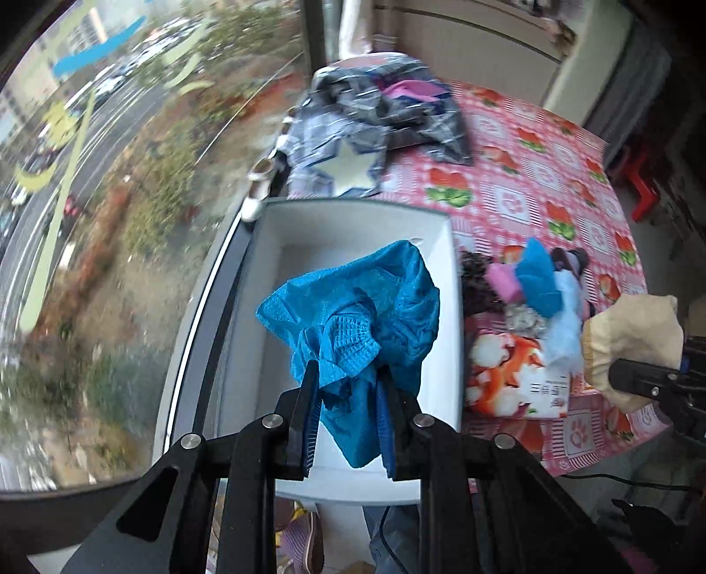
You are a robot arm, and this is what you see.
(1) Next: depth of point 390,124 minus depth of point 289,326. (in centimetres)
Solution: 25.8
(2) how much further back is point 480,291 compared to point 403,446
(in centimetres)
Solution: 22.9
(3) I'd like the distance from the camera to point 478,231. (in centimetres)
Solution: 36.9
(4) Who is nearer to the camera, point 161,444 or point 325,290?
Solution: point 325,290
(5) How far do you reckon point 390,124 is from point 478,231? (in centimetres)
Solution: 23.2
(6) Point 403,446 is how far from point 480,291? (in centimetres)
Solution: 27.7
